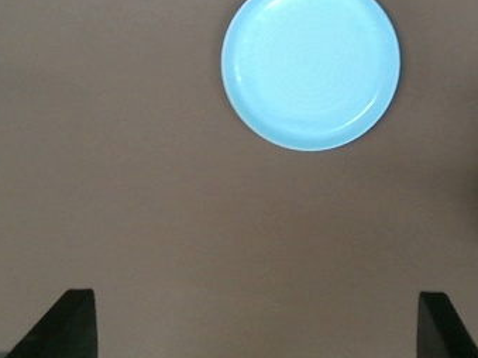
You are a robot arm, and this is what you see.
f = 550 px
end effector lateral offset to the light blue plate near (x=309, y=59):
Right: 0.030 m.
Hand cam up/down from the tool axis for the light blue plate:
Up.
forward fingertip travel left to the light blue plate:
0.429 m.
